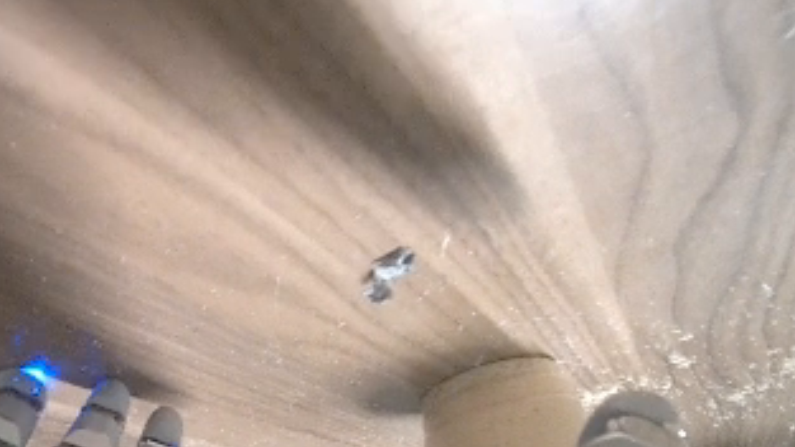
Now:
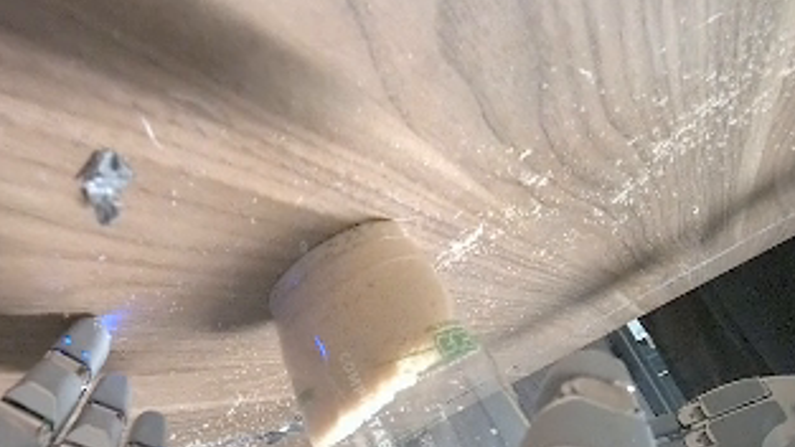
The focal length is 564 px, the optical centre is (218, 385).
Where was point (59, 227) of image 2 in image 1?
[334, 293]
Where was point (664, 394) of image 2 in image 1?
out of view
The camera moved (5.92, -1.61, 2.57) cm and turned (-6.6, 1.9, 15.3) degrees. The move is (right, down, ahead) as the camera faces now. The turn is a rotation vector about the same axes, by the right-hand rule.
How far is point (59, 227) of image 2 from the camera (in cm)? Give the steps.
Match in image 1: (334, 293)
Lens distortion: small, but non-square pixels can throw off triangulation
Estimated depth ≈ 14.2 cm
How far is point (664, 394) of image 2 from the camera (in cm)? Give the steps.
Match in image 1: out of view, so can't triangulate
Estimated depth ≈ 188.3 cm
